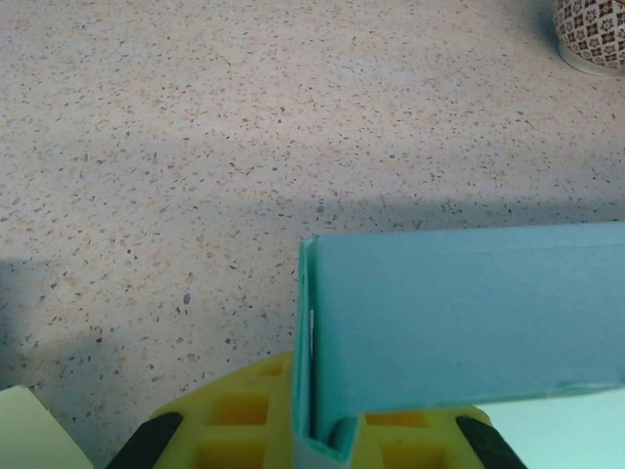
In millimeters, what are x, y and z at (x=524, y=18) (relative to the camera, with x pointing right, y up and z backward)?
(192, 195, -340)

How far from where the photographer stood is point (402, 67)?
288mm

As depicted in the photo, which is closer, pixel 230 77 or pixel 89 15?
pixel 230 77

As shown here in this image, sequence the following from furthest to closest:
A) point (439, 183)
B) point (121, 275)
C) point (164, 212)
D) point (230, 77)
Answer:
point (230, 77) > point (439, 183) > point (164, 212) > point (121, 275)

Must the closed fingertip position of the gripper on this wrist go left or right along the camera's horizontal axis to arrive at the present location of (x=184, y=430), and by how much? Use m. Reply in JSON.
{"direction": "left", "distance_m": 0.021}

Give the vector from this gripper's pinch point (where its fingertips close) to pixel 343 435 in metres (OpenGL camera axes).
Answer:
(0.003, 0.005, 0.037)

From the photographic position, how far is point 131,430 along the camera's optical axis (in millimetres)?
152

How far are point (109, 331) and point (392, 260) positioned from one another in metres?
0.15

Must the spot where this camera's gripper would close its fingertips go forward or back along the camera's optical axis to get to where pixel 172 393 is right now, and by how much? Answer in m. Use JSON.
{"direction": "forward", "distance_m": 0.067}

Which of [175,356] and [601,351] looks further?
[175,356]

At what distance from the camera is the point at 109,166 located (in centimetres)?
22.1

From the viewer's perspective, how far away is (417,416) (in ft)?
0.20

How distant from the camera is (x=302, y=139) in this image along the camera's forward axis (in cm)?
24.2

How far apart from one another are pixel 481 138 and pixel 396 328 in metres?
0.24

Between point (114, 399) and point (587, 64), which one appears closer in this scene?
point (114, 399)

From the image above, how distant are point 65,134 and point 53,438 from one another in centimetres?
18.0

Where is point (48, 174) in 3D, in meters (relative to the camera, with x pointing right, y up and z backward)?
(-0.151, 0.034, -0.215)

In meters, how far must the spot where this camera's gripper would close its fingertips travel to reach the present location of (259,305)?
0.09

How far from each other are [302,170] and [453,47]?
18.4 cm

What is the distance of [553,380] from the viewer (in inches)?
1.88

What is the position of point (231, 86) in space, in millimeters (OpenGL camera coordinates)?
(-56, 103, -264)

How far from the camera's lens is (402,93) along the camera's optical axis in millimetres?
273

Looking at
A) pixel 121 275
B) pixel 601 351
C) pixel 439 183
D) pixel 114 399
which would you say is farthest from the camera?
pixel 439 183

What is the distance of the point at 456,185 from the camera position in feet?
0.76

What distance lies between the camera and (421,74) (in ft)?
0.94

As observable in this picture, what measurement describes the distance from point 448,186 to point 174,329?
0.568 ft

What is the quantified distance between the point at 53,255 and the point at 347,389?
195 mm
